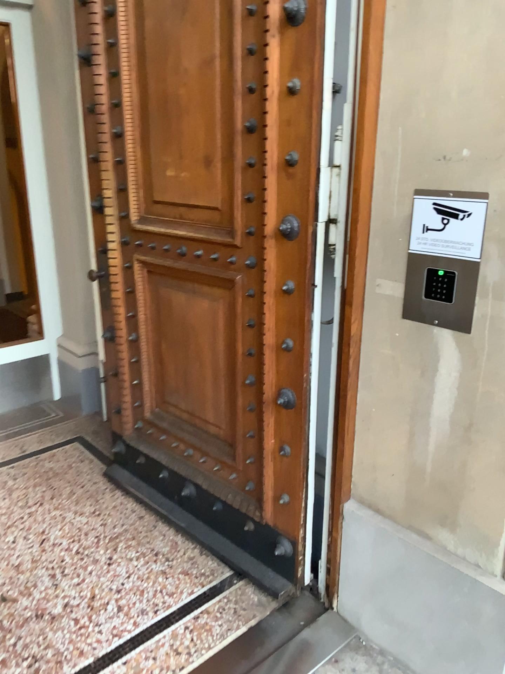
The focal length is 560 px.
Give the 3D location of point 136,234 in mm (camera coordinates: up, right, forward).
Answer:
(387, -466, 2277)

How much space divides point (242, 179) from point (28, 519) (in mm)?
1730

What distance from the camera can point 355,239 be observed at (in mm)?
1638

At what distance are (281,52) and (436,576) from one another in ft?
5.13

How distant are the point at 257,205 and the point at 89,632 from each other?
1.53 metres

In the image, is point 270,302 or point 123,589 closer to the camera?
point 270,302

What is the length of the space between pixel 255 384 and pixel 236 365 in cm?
11

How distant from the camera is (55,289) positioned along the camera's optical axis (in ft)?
11.4

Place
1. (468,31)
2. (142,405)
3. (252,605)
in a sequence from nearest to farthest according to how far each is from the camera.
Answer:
(468,31) → (252,605) → (142,405)

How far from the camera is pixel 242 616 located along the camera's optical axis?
6.45ft

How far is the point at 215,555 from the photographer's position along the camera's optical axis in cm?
223

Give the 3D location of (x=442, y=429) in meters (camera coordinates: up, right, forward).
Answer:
(-0.28, 0.53, 1.55)

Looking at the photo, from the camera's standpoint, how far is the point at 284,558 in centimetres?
208

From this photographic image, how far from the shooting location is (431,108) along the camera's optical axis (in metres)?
1.40

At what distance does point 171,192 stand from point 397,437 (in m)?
1.20

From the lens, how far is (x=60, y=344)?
11.7 feet

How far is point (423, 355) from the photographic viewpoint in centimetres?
156

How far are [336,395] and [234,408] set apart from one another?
48 cm

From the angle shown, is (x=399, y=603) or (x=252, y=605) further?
(x=252, y=605)

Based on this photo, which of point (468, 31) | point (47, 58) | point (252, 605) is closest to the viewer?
point (468, 31)

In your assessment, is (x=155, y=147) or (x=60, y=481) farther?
(x=60, y=481)

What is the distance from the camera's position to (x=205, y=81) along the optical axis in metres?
1.86

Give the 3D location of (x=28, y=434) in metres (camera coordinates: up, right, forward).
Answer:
(-0.59, -1.25, 3.14)
